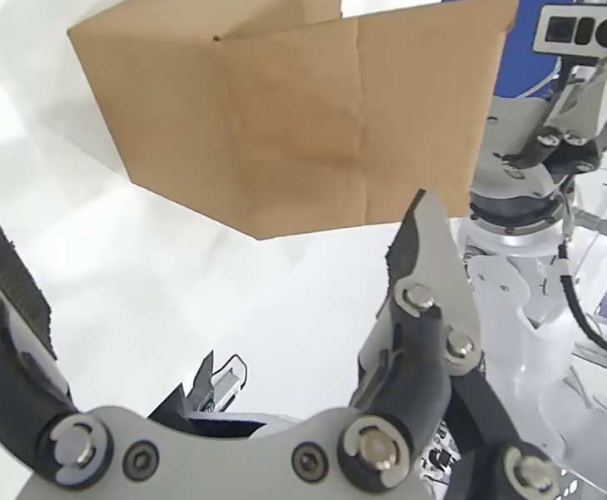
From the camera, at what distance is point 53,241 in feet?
0.531

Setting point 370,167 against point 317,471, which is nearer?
point 317,471

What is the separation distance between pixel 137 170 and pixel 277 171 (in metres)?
0.081

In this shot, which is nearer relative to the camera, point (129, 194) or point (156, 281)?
point (129, 194)

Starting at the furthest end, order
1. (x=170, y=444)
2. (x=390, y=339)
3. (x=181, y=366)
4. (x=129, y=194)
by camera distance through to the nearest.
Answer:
(x=181, y=366), (x=129, y=194), (x=390, y=339), (x=170, y=444)

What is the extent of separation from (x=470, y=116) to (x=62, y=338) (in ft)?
0.652

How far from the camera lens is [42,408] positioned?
62 millimetres

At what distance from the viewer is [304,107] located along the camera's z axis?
0.110 meters

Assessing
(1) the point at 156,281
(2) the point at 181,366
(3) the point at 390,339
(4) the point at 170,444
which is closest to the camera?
(4) the point at 170,444

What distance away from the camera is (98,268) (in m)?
0.190

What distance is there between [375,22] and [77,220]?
0.488 ft

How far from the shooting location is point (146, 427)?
0.064m

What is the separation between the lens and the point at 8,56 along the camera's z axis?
11.5 centimetres

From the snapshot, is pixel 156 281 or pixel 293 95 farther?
pixel 156 281

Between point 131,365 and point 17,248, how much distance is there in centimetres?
11.9

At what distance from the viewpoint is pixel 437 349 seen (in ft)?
0.284

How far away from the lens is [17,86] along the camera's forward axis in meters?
0.122

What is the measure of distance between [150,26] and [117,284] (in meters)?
0.142

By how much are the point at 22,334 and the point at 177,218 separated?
0.162 m

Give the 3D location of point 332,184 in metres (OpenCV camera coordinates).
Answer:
(0.009, -0.021, 0.132)

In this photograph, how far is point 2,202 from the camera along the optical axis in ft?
0.443

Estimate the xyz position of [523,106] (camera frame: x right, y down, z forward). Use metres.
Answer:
(0.127, -0.083, 0.243)

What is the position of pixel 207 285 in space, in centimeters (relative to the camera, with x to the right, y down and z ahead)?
(-6.7, 2.6, 28.3)
